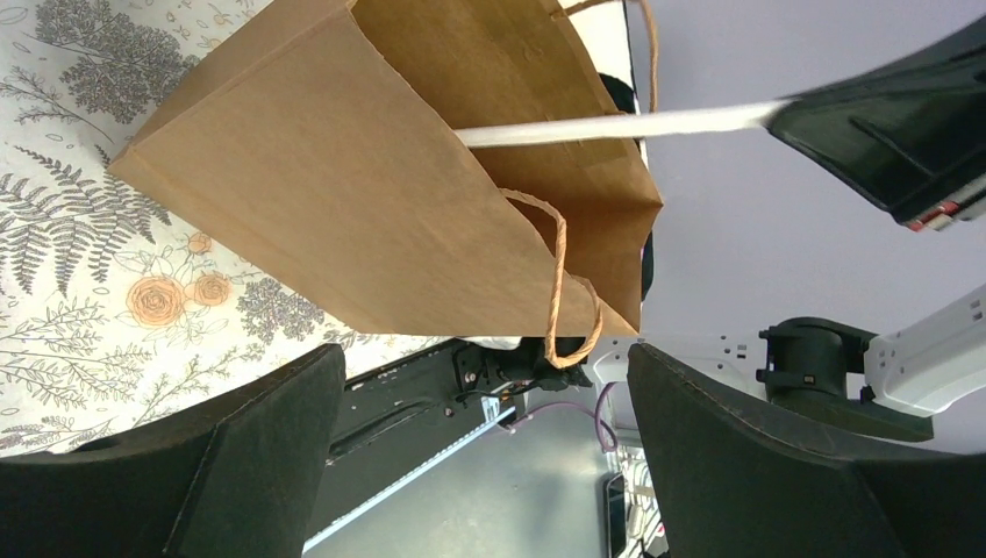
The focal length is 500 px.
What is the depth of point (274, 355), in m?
0.455
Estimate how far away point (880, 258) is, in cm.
68.0
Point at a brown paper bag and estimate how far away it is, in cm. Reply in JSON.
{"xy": [299, 151], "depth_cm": 25.6}
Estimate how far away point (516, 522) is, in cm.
71.5
